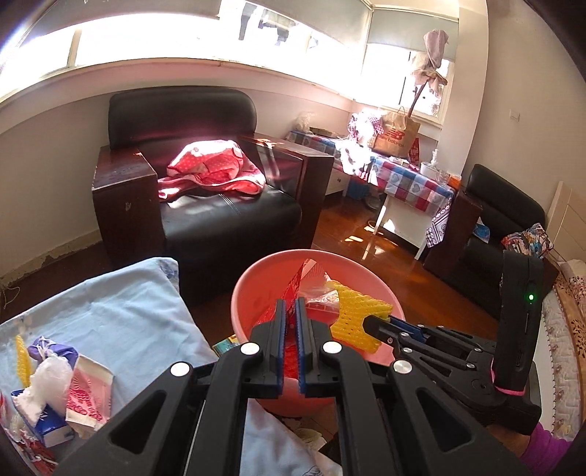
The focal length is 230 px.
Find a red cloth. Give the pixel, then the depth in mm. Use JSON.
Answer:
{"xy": [212, 168], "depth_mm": 837}

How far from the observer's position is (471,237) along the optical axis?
0.996m

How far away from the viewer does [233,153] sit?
34.65 inches

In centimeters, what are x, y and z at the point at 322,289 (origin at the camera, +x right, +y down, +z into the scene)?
(2.2, 2.8, 15.2)

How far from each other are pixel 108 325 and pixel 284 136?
1.766 m

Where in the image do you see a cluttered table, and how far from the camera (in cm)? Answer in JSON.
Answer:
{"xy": [413, 179], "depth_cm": 116.3}

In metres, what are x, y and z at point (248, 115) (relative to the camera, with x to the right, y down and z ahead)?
(-0.229, -0.721, 1.065)

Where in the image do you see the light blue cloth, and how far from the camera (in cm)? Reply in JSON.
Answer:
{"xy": [121, 311], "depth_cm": 23.1}

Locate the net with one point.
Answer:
(356, 311)

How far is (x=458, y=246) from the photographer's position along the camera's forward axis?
1062 millimetres

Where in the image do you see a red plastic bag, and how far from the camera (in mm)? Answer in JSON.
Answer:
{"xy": [311, 278], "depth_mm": 157}

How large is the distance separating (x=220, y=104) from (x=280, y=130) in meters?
0.723

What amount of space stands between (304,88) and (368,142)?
25.50 inches

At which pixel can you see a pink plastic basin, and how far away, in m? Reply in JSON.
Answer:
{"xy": [253, 282], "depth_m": 0.303}

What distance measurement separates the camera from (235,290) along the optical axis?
0.256 metres

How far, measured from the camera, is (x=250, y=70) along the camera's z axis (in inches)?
40.68

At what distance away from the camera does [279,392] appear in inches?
2.60

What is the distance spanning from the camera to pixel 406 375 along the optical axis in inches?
2.38

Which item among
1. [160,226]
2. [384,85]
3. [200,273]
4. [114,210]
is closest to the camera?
[114,210]

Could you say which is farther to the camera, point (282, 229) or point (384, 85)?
point (384, 85)

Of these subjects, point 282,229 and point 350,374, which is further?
point 282,229

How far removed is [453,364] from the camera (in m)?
0.106

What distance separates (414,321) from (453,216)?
2.090ft
